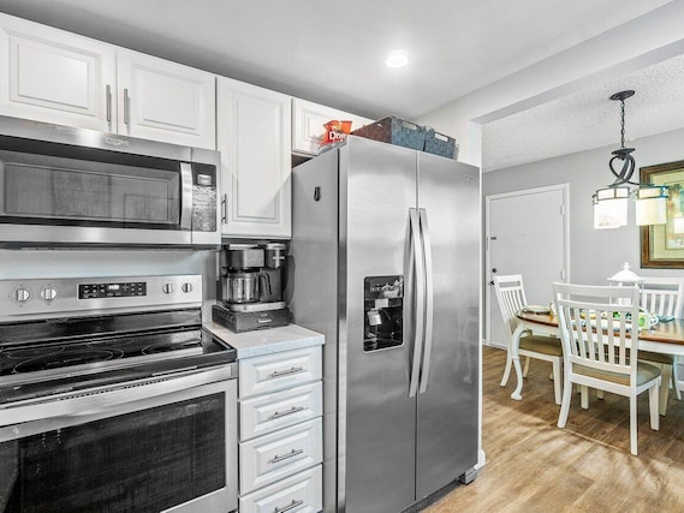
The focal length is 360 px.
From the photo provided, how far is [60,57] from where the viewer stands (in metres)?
1.47

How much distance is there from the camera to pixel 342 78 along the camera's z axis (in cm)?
205

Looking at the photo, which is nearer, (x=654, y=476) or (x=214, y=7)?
(x=214, y=7)

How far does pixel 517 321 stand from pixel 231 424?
2799mm

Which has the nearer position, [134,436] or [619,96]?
[134,436]

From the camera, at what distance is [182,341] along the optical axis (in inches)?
65.4

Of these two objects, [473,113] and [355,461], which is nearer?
[355,461]

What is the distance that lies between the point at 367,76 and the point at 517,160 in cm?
311

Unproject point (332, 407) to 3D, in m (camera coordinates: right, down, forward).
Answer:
(-0.04, 0.69, 1.67)

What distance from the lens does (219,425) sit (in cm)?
146

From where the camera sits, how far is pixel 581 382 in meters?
2.63

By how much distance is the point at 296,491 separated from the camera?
1.64 metres

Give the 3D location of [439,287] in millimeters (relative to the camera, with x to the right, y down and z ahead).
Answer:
(507, 162, 1894)

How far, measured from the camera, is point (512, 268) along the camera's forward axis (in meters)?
4.66

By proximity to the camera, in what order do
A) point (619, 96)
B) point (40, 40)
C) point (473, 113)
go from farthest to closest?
1. point (619, 96)
2. point (473, 113)
3. point (40, 40)

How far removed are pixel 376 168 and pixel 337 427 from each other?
117 cm

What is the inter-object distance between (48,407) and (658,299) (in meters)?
4.65

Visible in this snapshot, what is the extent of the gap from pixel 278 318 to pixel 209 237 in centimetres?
54

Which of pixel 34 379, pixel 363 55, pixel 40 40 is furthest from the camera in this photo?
pixel 363 55

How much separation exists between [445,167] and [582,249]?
305cm

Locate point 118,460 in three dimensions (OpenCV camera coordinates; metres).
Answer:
(-0.78, 0.71, 1.27)

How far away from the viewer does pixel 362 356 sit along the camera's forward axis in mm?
1645

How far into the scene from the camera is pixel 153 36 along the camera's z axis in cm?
169
